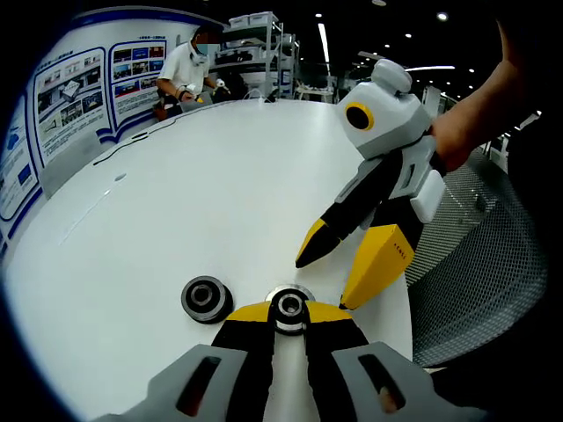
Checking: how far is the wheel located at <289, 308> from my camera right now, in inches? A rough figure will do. About 5 in.
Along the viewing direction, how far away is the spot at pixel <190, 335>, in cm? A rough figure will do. About 12 cm.
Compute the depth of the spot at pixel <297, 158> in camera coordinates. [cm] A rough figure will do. About 38 cm.
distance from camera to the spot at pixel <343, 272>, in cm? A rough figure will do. 18 cm from the camera.
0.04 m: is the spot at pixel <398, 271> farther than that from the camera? yep
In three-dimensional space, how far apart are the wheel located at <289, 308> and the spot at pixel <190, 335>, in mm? Around 91 mm.
